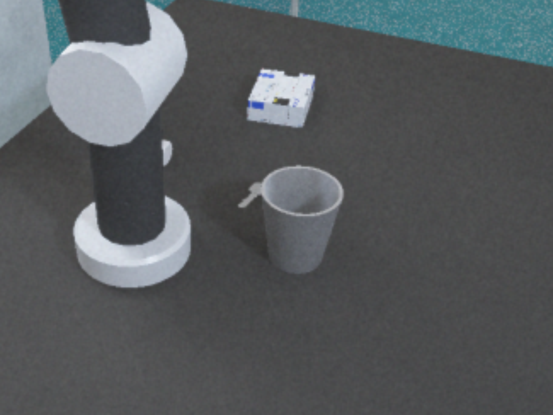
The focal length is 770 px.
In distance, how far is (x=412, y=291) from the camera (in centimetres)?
72.9

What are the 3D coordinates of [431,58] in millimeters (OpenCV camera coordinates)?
(209, -203, 1087)

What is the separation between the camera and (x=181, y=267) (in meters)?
0.73

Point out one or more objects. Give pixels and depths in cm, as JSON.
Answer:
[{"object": "box", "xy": [281, 97], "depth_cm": 93.1}, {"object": "cup", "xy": [293, 232], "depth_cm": 69.5}]

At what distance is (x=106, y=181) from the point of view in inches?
25.89

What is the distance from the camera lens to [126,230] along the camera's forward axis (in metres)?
0.69

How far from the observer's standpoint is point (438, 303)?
71.9 centimetres

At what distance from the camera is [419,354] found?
0.67 metres

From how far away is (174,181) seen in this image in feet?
2.76

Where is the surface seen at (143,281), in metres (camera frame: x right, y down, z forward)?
(-0.123, 0.069, 0.701)

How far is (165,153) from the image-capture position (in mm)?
852
